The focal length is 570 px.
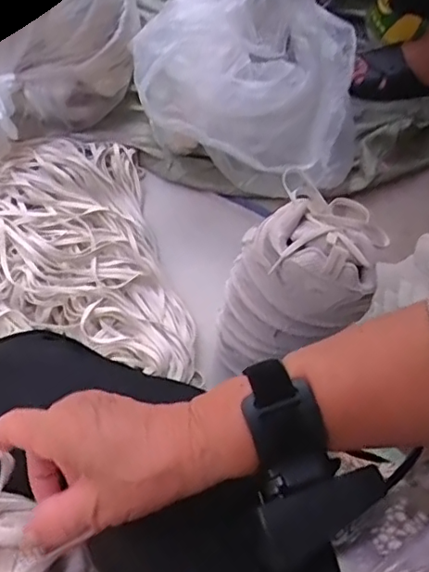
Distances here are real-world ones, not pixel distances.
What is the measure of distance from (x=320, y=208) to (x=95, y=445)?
431 mm

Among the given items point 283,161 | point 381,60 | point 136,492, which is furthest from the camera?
point 381,60

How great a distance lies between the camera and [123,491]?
0.287m

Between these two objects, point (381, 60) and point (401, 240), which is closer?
point (401, 240)

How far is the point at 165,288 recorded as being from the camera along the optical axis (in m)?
0.871

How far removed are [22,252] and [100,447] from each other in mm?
584

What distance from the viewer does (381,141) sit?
3.419ft

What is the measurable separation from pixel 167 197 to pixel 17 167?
0.812 ft

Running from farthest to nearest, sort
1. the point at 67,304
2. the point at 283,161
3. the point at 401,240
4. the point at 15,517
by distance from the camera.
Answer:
the point at 401,240, the point at 283,161, the point at 67,304, the point at 15,517

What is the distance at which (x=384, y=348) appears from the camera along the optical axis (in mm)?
295

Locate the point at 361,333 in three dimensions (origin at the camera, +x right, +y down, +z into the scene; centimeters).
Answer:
(7.9, 2.5, 31.3)

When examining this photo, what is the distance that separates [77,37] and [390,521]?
80.5 cm

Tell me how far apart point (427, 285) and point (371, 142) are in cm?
45.4

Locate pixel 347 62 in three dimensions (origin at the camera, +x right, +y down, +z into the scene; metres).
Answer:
(0.221, -0.370, 0.942)

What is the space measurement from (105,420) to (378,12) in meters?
1.129

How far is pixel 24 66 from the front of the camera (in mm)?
885

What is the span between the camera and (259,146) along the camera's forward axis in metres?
0.899

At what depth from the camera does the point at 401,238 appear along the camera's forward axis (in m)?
1.020

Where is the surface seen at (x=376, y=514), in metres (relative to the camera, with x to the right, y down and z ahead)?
(0.090, 0.128, 0.329)

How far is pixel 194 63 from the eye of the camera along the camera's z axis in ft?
2.828

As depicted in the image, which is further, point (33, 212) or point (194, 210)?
point (194, 210)

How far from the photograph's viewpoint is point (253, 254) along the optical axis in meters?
0.617

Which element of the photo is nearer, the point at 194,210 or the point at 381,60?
the point at 194,210
